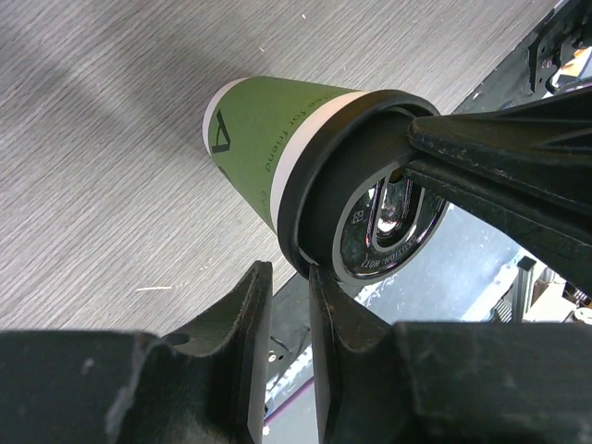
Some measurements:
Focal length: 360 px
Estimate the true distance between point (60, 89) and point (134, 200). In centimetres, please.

6.8 centimetres.

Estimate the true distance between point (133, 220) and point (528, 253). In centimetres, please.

78.6 centimetres.

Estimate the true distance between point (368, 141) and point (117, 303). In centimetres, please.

19.7 centimetres.

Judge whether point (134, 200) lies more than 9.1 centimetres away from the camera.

Yes.

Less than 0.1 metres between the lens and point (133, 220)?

No.

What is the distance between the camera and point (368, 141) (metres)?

0.126 metres.

